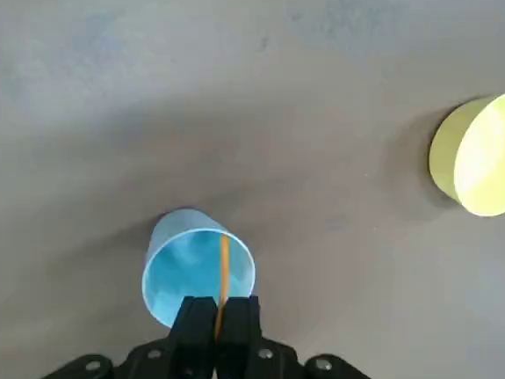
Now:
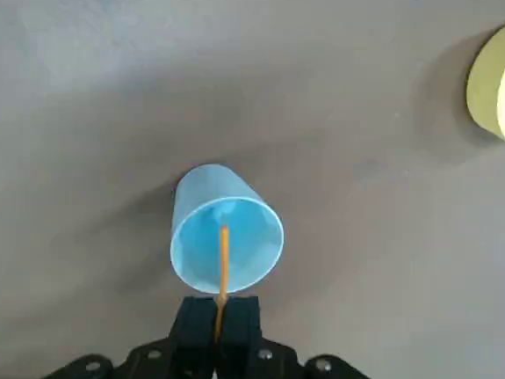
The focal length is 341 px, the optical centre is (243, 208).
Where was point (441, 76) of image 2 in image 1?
[406, 144]
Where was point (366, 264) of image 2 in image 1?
[333, 313]
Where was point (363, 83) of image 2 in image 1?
[335, 145]
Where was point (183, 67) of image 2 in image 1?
[169, 118]
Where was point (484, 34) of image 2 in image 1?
[443, 112]
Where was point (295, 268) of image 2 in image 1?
[263, 313]
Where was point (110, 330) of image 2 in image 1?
hidden
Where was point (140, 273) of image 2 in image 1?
[109, 308]
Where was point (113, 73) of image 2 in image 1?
[104, 118]
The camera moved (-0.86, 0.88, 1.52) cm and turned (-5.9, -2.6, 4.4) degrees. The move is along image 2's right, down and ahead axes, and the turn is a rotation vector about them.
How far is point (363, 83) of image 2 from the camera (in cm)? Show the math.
Same point in image 1: (335, 145)
Lens distortion: small
Corrected for the turn = (335, 145) rotated by (5.9, 2.6, -4.4) degrees = (348, 99)
Disparity in y = 99 - 83 = 16 px
Pixels from centre = 99 - 208 = -109 px
Depth = (focal length * move down - pixels from centre * move ahead) / disparity = (341 * 0.88 - (-109) * 1.52) / 16 = (300.08 - (-165.68)) / 16 = 465.76 / 16 = 29.1 cm
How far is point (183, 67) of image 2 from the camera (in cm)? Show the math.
Same point in image 1: (169, 118)
Lens distortion: small
Corrected for the turn = (169, 118) rotated by (5.9, 2.6, -4.4) degrees = (175, 86)
Disparity in y = 86 - 67 = 19 px
Pixels from centre = 86 - 208 = -122 px
Depth = (focal length * move down - pixels from centre * move ahead) / disparity = (341 * 0.88 - (-122) * 1.52) / 19 = (300.08 - (-185.44)) / 19 = 485.52 / 19 = 25.6 cm
